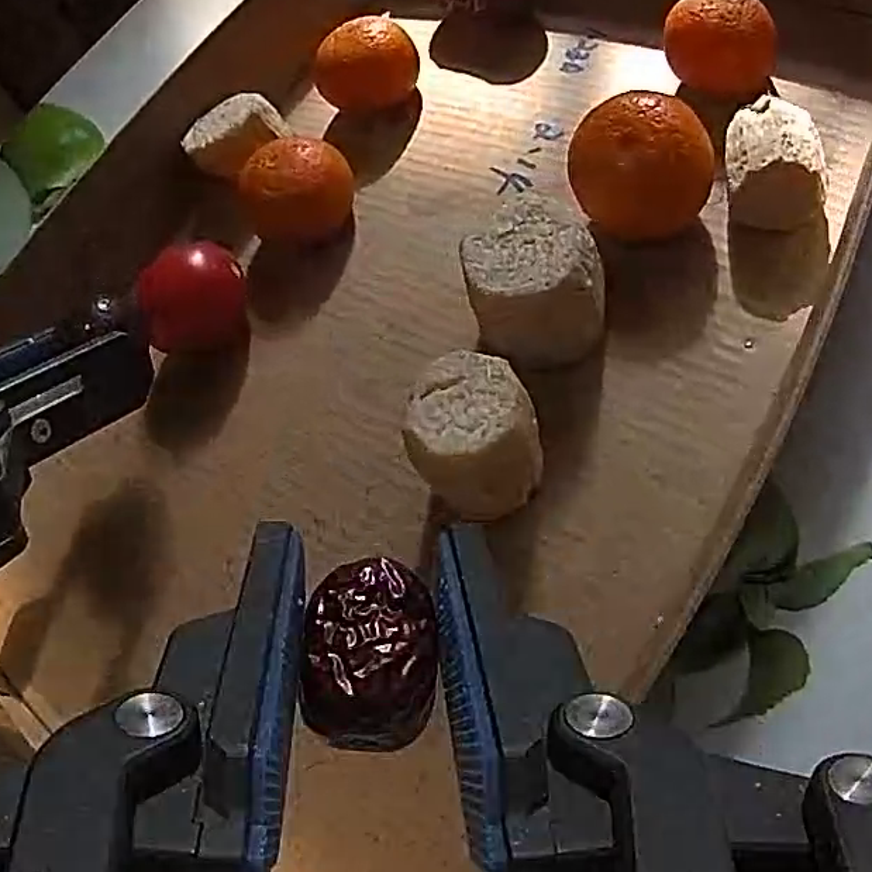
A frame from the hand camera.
Horizontally speaking, is the tomato near column 192, row 296 between the wrinkled red date and the right edge of the image? no
From the camera's viewpoint, would 'go right of the tomato near column 192, row 296' be a good hint for finding the wrinkled red date? yes
If they were matching objects, which would take up fewer pixels in this wrist-camera shot, the wrinkled red date or the tomato near column 192, row 296? the tomato
Treated as a south-up map, would the wrinkled red date lie to the north of the tomato near column 192, row 296? yes
